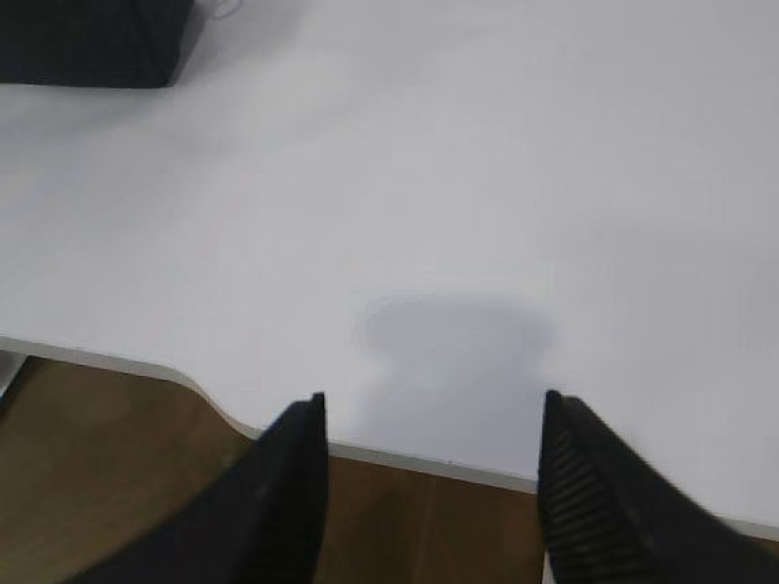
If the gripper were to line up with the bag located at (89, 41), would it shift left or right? left
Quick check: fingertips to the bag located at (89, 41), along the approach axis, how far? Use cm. 38.7 centimetres
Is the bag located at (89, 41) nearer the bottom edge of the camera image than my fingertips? no
